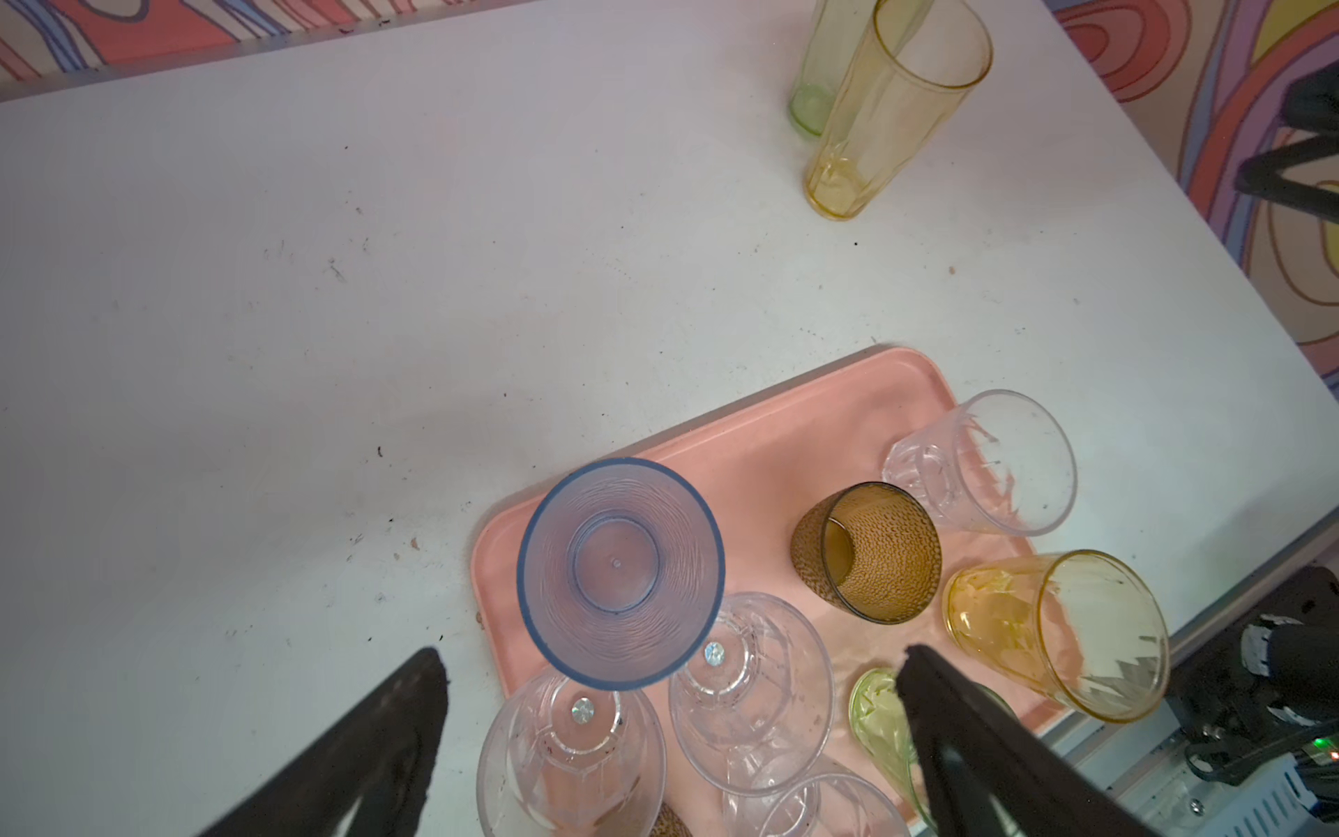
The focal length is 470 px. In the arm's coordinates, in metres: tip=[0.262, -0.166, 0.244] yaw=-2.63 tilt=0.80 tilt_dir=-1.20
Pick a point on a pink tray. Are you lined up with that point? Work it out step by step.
Pink tray: pixel (764, 460)
Going straight down, the gripper lands at: (634, 633)
Offset right in the image: about 0.106 m
Offset up in the image: about 0.099 m
Image right, in the arm's axes = (cos(yaw), sin(yaw)) = (cos(-2.63), sin(-2.63)) = (-0.872, -0.490)
Image up, in the arm's axes = (-sin(yaw), cos(yaw)) = (0.490, -0.872)
Move = offset right * image right + offset up * image up = 0.106 * (-0.872, -0.490) + 0.099 * (0.490, -0.872) = (-0.044, -0.138) m
New position = tip + move = (0.262, -0.166) + (-0.044, -0.138) = (0.218, -0.304) m
Length of the move = sqrt((-0.044)^2 + (-0.138)^2) = 0.145 m
Lined up (within 0.02 m)? 0.145 >= 0.02, so no
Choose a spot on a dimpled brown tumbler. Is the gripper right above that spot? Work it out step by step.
Dimpled brown tumbler: pixel (867, 556)
Going straight down, the gripper lands at: (634, 633)
Offset right in the image: about 0.172 m
Offset up in the image: about 0.033 m
Image right, in the arm's axes = (cos(yaw), sin(yaw)) = (cos(-2.63), sin(-2.63)) = (-0.872, -0.490)
Image up, in the arm's axes = (-sin(yaw), cos(yaw)) = (0.490, -0.872)
Move = offset right * image right + offset up * image up = 0.172 * (-0.872, -0.490) + 0.033 * (0.490, -0.872) = (-0.134, -0.113) m
New position = tip + move = (0.262, -0.166) + (-0.134, -0.113) = (0.128, -0.279) m
Length of the move = sqrt((-0.134)^2 + (-0.113)^2) = 0.175 m
Lined up (within 0.02 m)? 0.175 >= 0.02, so no
